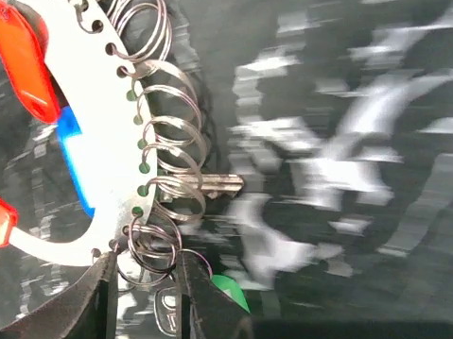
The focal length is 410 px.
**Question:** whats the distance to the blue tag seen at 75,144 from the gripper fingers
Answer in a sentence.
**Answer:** Distance from the claw tips to the blue tag seen at 75,144 is estimated at 50 millimeters.

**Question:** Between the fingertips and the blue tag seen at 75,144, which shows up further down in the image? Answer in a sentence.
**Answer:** The fingertips are further down in the image.

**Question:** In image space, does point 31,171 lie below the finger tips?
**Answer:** No.

